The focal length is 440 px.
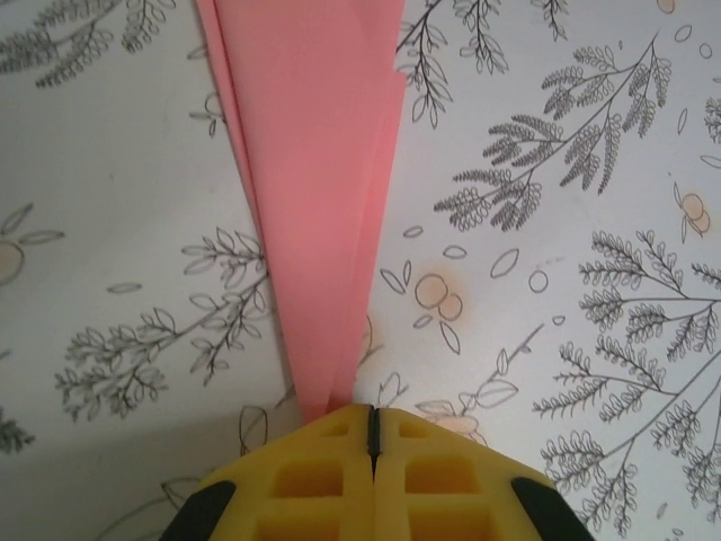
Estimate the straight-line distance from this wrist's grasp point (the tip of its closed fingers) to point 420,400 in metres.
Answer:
0.014

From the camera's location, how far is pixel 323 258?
0.097 m

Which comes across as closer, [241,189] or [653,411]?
[241,189]

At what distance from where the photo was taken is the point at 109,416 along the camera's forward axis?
0.266ft

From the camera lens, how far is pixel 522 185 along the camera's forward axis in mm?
120

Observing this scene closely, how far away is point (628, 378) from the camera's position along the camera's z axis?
0.402 ft

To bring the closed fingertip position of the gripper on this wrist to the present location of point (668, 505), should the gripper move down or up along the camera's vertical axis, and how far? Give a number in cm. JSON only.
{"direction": "down", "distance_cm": 3.1}

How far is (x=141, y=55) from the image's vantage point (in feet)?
0.302

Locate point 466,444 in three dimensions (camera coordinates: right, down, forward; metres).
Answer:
(0.017, 0.029, 0.073)

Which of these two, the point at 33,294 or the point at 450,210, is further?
the point at 450,210

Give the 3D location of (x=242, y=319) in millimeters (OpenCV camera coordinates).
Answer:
(-25, 10, 91)

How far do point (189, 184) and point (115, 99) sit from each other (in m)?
0.022

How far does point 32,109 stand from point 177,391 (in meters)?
0.061

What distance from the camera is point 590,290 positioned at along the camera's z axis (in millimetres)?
123

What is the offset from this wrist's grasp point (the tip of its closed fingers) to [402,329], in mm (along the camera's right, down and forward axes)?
(7, -21, 9)

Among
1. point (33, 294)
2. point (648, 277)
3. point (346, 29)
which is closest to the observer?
point (33, 294)

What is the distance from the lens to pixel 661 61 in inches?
5.78

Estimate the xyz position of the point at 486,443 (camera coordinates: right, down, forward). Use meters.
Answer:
(0.029, 0.042, 0.105)

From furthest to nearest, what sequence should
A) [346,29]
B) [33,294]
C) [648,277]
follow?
[648,277]
[346,29]
[33,294]

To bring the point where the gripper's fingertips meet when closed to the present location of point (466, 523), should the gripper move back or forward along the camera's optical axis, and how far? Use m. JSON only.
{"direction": "back", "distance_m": 0.036}

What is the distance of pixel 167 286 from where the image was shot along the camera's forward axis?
8.8 centimetres

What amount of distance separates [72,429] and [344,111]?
0.281 ft

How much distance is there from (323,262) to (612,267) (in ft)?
0.282

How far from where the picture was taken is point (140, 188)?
88 mm

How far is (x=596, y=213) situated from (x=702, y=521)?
92mm

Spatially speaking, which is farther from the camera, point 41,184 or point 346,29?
point 346,29
